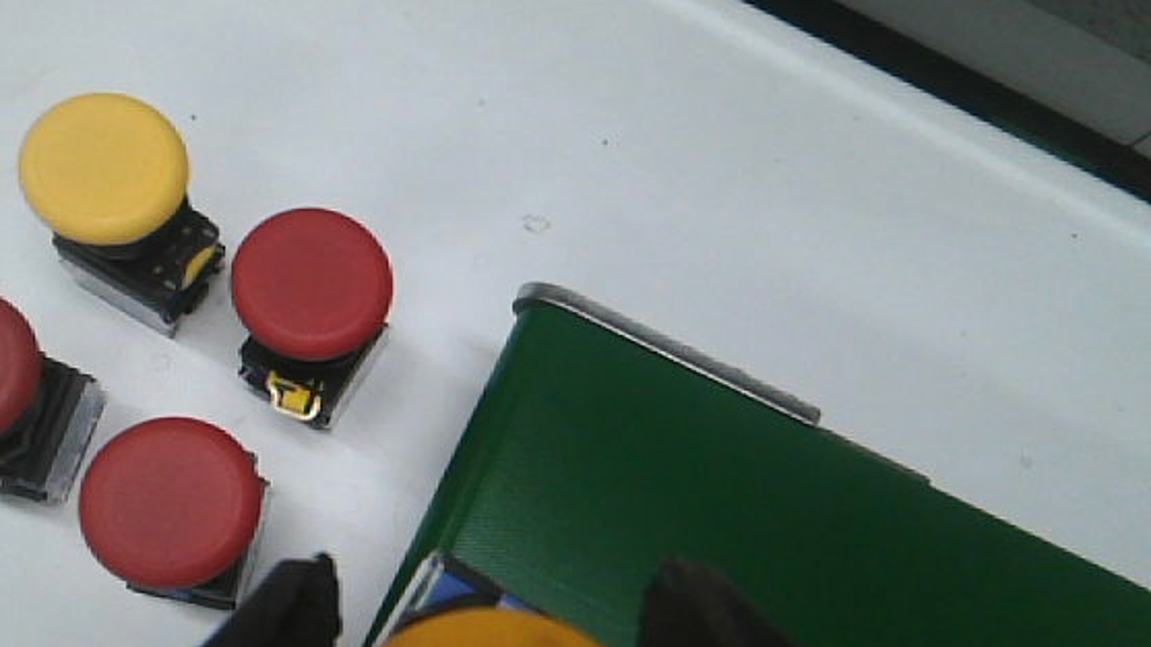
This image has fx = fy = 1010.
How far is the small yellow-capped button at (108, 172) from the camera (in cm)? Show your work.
True span ≈ 3.8 cm
Edges: (47, 111), (160, 224)
Span in the image = sqrt((160 - 47)^2 + (224 - 111)^2) = 160 px
Depth = focal length * true span / span in the image = 1010 * 3.8 / 160 = 24.0 cm
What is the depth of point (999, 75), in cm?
36.9
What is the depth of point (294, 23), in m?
0.342
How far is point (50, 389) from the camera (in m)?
0.260
